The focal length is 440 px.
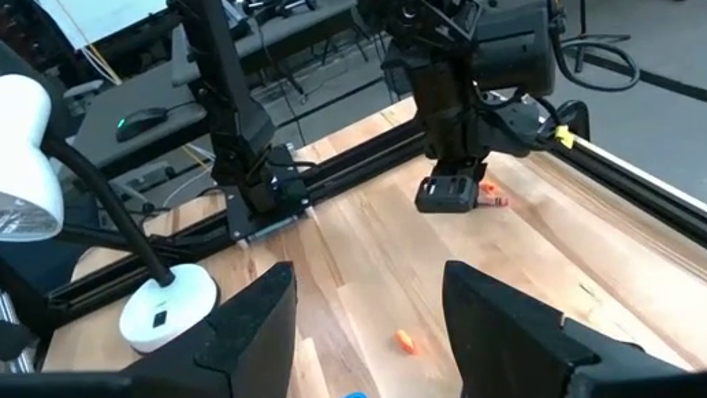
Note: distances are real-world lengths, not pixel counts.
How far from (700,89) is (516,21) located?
82.08 inches

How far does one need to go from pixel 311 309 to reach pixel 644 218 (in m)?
0.359

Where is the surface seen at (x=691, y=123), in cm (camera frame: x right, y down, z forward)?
(133.7, -29.8, 180.0)

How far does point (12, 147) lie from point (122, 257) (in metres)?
0.366

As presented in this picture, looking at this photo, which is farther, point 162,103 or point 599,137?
point 599,137

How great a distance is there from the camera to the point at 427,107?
0.434 meters

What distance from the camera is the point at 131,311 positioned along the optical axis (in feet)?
1.797

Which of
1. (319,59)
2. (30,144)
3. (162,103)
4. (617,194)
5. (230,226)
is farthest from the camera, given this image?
(319,59)

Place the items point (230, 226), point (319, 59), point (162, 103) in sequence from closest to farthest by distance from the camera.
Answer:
point (230, 226), point (162, 103), point (319, 59)

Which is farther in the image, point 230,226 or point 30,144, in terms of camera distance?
point 230,226

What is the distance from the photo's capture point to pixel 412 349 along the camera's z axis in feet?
1.363

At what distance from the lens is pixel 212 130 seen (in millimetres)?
554

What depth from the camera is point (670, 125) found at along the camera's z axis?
1.830 meters

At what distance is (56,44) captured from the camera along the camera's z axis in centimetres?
287.6

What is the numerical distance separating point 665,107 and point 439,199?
1.966 m

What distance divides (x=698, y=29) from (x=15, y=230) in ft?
9.663

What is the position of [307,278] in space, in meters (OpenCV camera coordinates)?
(-0.057, 0.097, 0.539)

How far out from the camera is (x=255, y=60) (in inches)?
37.08

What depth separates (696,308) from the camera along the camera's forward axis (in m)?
0.369

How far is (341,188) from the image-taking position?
2.155 ft

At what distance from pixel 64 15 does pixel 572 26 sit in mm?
3098

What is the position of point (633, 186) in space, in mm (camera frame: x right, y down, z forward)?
(293, -13, 473)
